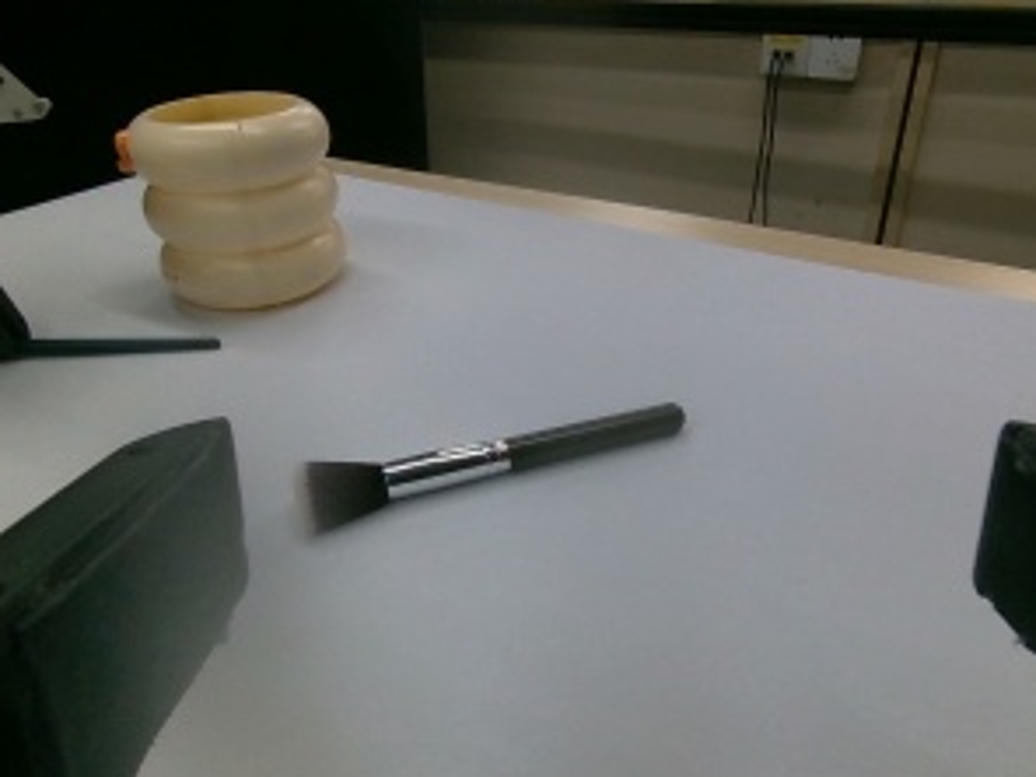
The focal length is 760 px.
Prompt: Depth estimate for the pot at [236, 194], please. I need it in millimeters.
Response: The camera sees the pot at [236, 194] at a depth of 377 millimeters.

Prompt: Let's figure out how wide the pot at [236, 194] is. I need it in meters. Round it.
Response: The breadth of the pot at [236, 194] is about 0.10 meters.

